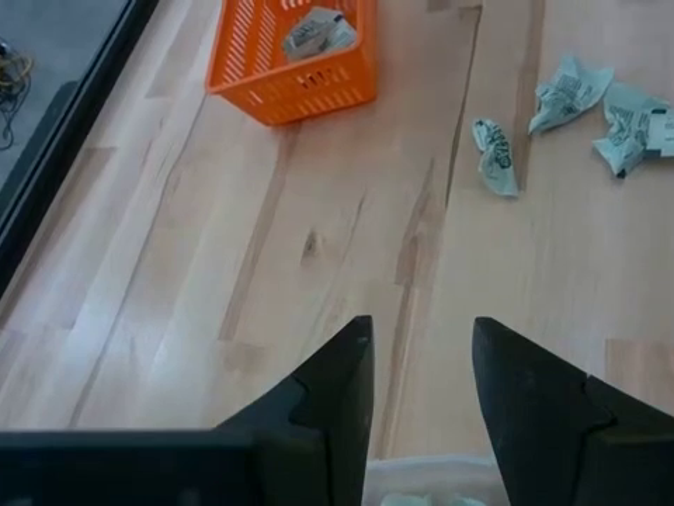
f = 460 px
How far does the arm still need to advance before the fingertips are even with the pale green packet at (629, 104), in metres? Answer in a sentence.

Along where the gripper points, the separation between its tips and the pale green packet at (629, 104) is 0.169 metres.

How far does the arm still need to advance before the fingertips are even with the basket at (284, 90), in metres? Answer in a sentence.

Along where the gripper points, the separation between its tips and the basket at (284, 90) is 0.224 metres.

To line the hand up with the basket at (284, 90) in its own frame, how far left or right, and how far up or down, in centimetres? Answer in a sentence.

To center the basket at (284, 90) on the tool axis, the gripper moves 7.7 centimetres to the left and 5.6 centimetres up.

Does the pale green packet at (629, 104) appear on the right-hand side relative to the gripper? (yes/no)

Yes.

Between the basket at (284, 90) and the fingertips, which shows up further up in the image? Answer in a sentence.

The basket at (284, 90) is further up in the image.

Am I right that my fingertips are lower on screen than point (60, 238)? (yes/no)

Yes.

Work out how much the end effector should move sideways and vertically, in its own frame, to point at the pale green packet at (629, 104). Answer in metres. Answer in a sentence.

In the gripper's own frame, pointing the fingers straight at the pale green packet at (629, 104) calls for a shift of 0.126 metres to the right and 0.049 metres up.

